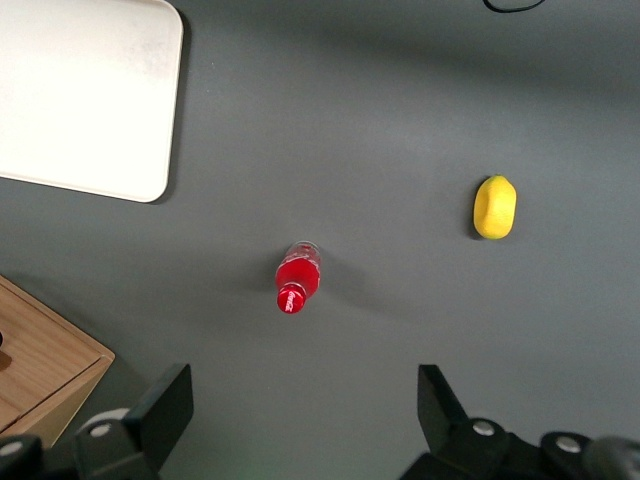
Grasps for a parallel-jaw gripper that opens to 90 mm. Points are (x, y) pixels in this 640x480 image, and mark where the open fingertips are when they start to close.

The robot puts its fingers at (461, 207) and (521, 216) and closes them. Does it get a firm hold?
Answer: Yes

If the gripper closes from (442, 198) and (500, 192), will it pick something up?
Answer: No

